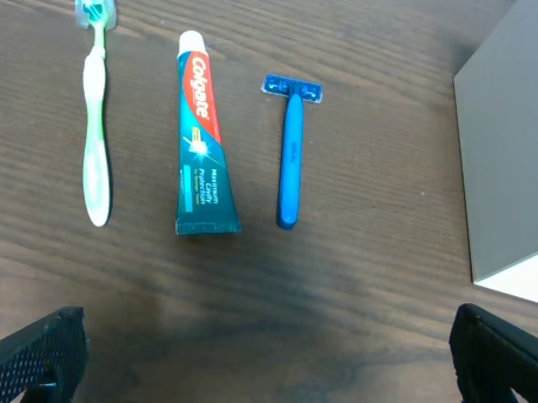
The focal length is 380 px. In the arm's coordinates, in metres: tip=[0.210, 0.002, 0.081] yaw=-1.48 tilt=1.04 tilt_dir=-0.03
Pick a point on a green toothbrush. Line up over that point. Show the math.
Green toothbrush: at (95, 4)
Going straight down, the gripper lands at: (214, 375)
Gap right in the image ≈ -0.100 m
Gap up in the image ≈ 0.224 m
Image right, in the arm's axes = (cos(yaw), sin(yaw)) = (cos(-1.48), sin(-1.48)) = (0.091, -0.996)
Image up, in the arm's axes = (-sin(yaw), cos(yaw)) = (0.996, 0.091)
Move = gap right · image right + gap up · image up = -0.100 · (0.091, -0.996) + 0.224 · (0.996, 0.091) = (0.214, 0.120) m
Target = tip + move = (0.210, 0.002) + (0.214, 0.120) = (0.424, 0.122) m
Length of the move = √(0.214² + 0.120²) = 0.245 m
Lined up before moving (within 0.02 m)? 0.245 ≥ 0.02, so no
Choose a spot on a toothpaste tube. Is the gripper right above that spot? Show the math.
Toothpaste tube: at (207, 215)
Going straight down, the gripper lands at: (214, 375)
Gap right in the image ≈ -0.010 m
Gap up in the image ≈ 0.076 m
Image right, in the arm's axes = (cos(yaw), sin(yaw)) = (cos(-1.48), sin(-1.48)) = (0.091, -0.996)
Image up, in the arm's axes = (-sin(yaw), cos(yaw)) = (0.996, 0.091)
Move = gap right · image right + gap up · image up = -0.010 · (0.091, -0.996) + 0.076 · (0.996, 0.091) = (0.075, 0.017) m
Target = tip + move = (0.210, 0.002) + (0.075, 0.017) = (0.285, 0.019) m
Length of the move = √(0.075² + 0.017²) = 0.077 m
Lined up (within 0.02 m)? 0.077 ≥ 0.02, so no
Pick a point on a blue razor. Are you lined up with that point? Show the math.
Blue razor: at (301, 91)
Going straight down, the gripper lands at: (214, 375)
Gap right in the image ≈ 0.047 m
Gap up in the image ≈ 0.182 m
Image right, in the arm's axes = (cos(yaw), sin(yaw)) = (cos(-1.48), sin(-1.48)) = (0.091, -0.996)
Image up, in the arm's axes = (-sin(yaw), cos(yaw)) = (0.996, 0.091)
Move = gap right · image right + gap up · image up = 0.047 · (0.091, -0.996) + 0.182 · (0.996, 0.091) = (0.186, -0.030) m
Target = tip + move = (0.210, 0.002) + (0.186, -0.030) = (0.396, -0.028) m
Length of the move = √(0.186² + (-0.030)²) = 0.188 m
Lined up (within 0.02 m)? 0.188 ≥ 0.02, so no
